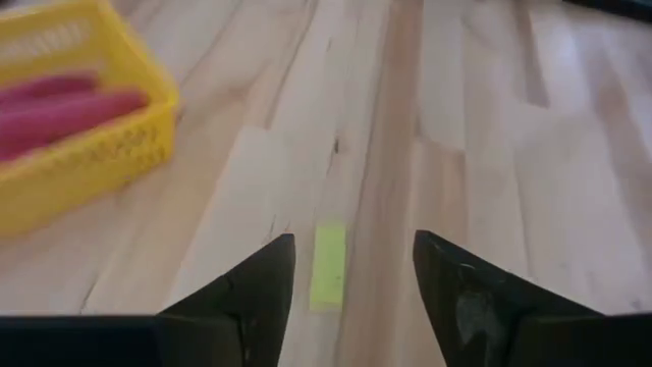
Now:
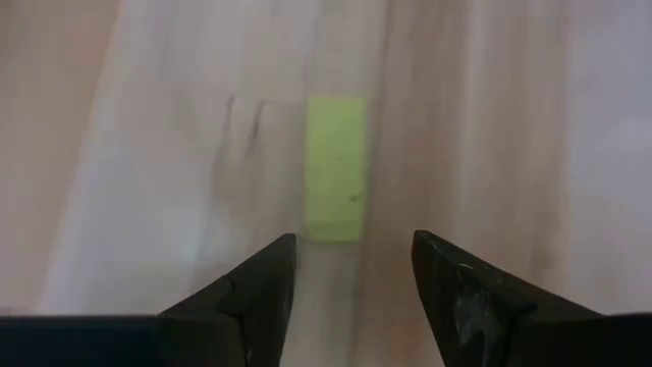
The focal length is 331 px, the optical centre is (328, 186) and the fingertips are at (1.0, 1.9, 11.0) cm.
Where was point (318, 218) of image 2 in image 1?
[317, 290]
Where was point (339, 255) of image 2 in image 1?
[326, 321]
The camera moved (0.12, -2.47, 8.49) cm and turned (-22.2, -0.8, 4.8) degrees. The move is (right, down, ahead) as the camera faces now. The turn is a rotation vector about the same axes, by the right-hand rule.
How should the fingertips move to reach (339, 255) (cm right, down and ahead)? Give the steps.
Match in image 1: (326, 321)
Lens distortion: small
Without the rotation = (326, 321) rotated by (22.2, 0.8, -4.8) degrees = (336, 186)
Shift in y = 186 - 255 = -69 px
Pixels from centre = 186 - 186 = 0 px
Depth = (focal length * move down - pixels from centre * move ahead) / shift = (331 * (-2.47) - 0 * 8.49) / (-69) = (-817.57 - 0) / (-69) = -817.57 / (-69) = 11.8 cm
Right of the camera = (x - centre x) * depth / focal length = (339 - 328) * 11.8 / 331 = 0.4 cm
Down from the camera = (y - centre y) * depth / focal length = (255 - 186) * 11.8 / 331 = 2.5 cm
From the fingertips = (right, down, depth) - fingertips = (0.4, 2.5, 11.8) - (1.0, 1.9, 11.0) = (-0.6, 0.6, 0.8) cm
Between the fingers? maybe
